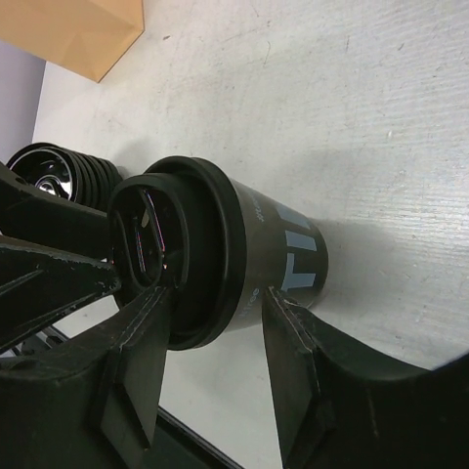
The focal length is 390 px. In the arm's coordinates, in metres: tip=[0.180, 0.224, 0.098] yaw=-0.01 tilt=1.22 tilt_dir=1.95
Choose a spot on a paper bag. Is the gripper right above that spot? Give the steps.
Paper bag: pixel (81, 36)
Spot straight below the gripper: (210, 281)
Gap right in the image ≈ -0.278 m
Gap up in the image ≈ 0.292 m
Image right, in the arm's axes = (cos(yaw), sin(yaw)) = (cos(-0.01), sin(-0.01)) = (1.000, -0.010)
Image up, in the arm's axes = (-sin(yaw), cos(yaw)) = (0.010, 1.000)
Move = gap right × image right + gap up × image up = -0.278 × (1.000, -0.010) + 0.292 × (0.010, 1.000) = (-0.275, 0.295) m
Goal = tip + move = (0.180, 0.224) + (-0.275, 0.295) = (-0.095, 0.519) m
Distance to move = √((-0.275)² + 0.295²) = 0.403 m
Lined up (within 0.02 m)? 0.403 ≥ 0.02, so no
